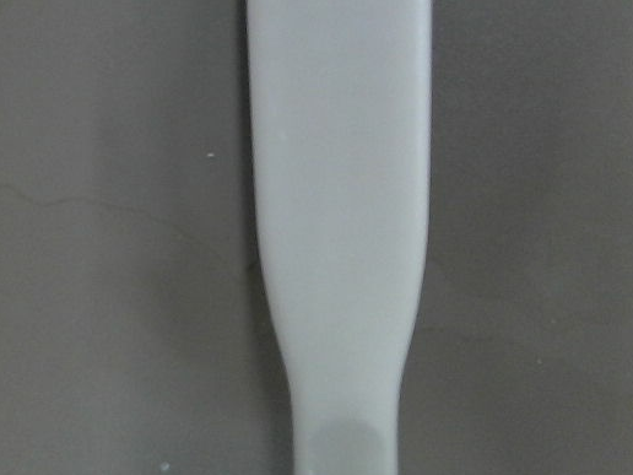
the spot at pixel column 279, row 9 vs the spot at pixel column 30, row 128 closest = spot at pixel column 279, row 9
the spot at pixel column 228, row 119 z distance from camera (m) = 0.17
larger camera distance the spot at pixel column 261, row 104 or the spot at pixel column 488, row 129 = spot at pixel column 488, row 129
range the spot at pixel column 346, row 228 to the spot at pixel column 488, row 129 (m) = 0.08
the spot at pixel column 346, row 228 depth value (m) = 0.12
the spot at pixel column 529, row 223 distance to camera (m) = 0.18
distance from the spot at pixel column 261, row 104 to the spot at pixel column 529, row 223 (m) = 0.10
